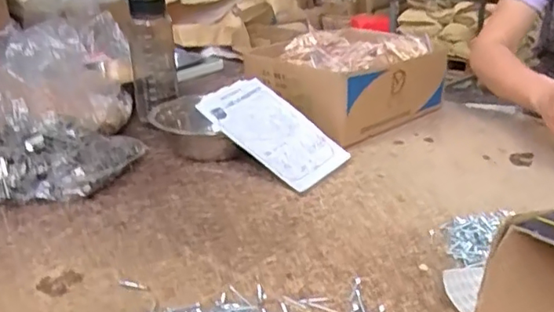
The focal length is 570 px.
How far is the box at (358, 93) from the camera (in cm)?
107.6
